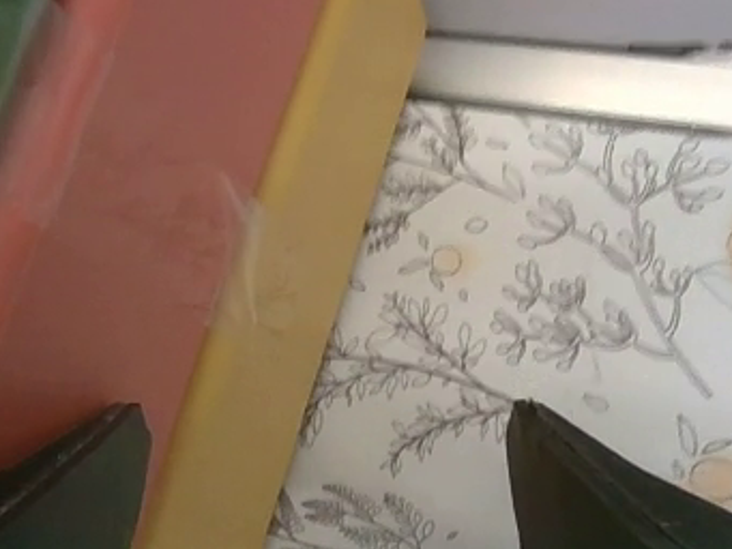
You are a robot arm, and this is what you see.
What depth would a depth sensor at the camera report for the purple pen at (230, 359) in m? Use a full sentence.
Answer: No purple pen in view, so I can't say.
